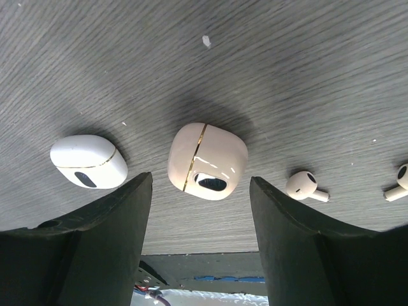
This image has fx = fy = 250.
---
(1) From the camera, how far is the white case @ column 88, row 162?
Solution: ~6.4 inches
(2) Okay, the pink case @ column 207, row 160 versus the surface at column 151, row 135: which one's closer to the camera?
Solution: the pink case @ column 207, row 160
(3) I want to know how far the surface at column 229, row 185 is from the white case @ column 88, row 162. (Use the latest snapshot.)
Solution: ~3.7 inches
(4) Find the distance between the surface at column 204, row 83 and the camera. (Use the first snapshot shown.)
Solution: ~5.0 inches
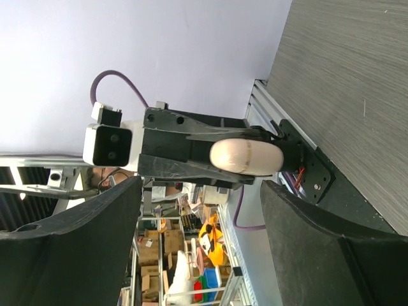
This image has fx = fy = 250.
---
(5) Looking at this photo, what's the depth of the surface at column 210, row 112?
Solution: ~29.7 inches
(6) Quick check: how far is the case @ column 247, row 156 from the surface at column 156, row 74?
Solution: ~22.3 inches
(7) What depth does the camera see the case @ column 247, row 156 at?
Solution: ~6.1 inches
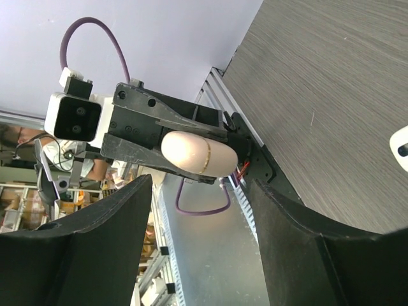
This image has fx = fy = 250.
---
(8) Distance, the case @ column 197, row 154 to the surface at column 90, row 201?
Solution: ~167.6 inches
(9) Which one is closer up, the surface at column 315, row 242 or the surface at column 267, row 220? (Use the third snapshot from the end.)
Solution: the surface at column 315, row 242
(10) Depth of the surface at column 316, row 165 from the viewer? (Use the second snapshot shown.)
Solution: ~17.1 inches
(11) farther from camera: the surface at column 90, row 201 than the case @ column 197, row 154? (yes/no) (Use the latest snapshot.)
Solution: yes
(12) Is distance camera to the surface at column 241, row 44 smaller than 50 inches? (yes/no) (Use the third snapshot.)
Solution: yes
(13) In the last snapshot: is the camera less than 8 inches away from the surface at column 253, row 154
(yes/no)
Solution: no
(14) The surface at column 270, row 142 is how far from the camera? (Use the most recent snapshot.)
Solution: ~18.6 inches
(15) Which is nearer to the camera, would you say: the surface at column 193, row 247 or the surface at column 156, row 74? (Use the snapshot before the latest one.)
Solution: the surface at column 156, row 74
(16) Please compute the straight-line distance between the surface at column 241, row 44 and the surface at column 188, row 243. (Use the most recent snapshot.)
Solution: ~21.3 inches
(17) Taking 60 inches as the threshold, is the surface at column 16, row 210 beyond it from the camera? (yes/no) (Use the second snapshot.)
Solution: yes
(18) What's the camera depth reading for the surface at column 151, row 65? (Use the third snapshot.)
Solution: ~26.3 inches
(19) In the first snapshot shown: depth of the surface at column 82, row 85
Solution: ~5.8 inches
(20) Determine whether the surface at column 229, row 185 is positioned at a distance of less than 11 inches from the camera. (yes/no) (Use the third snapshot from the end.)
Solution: yes
